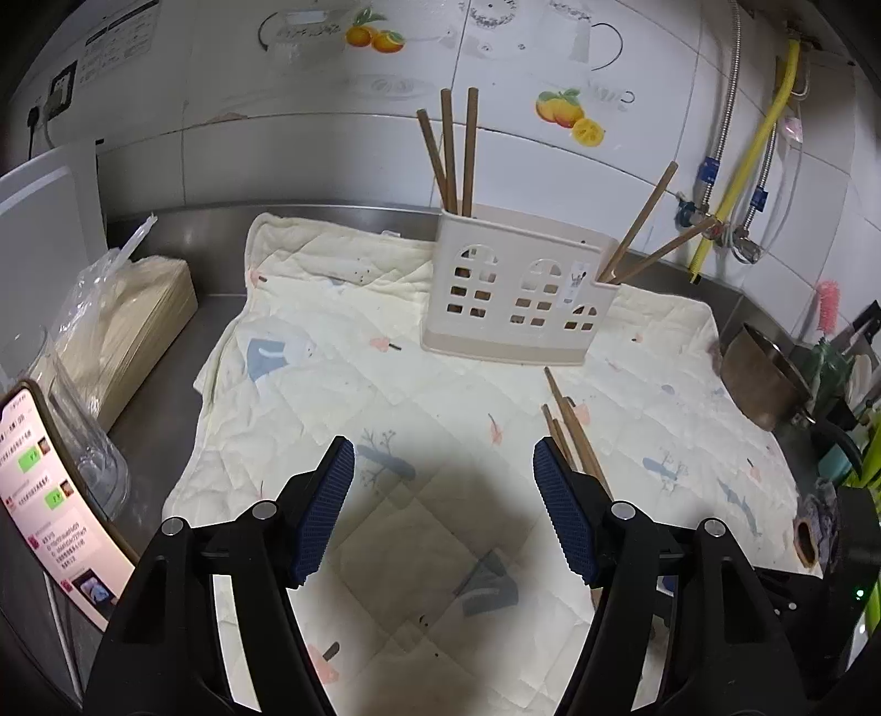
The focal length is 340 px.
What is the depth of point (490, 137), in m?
0.33
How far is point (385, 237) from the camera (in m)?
0.35
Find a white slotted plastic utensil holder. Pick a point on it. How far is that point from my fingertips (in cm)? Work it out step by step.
Where the fingertips would meet: pixel (443, 444), depth ≈ 13.1 cm
White slotted plastic utensil holder: pixel (515, 289), depth ≈ 29.9 cm
Ahead = object depth − fingertip depth = 29.9 − 13.1 = 16.8 cm
Right of the fingertips ≈ 6.5 cm
Down from the fingertips ≈ -9.5 cm
Total distance = √(ahead² + right² + down²) = √(16.8² + 6.5² + (-9.5)²) = 20.4 cm
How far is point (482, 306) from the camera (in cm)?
31.2
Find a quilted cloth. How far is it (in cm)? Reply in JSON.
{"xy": [445, 600], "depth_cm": 16.3}
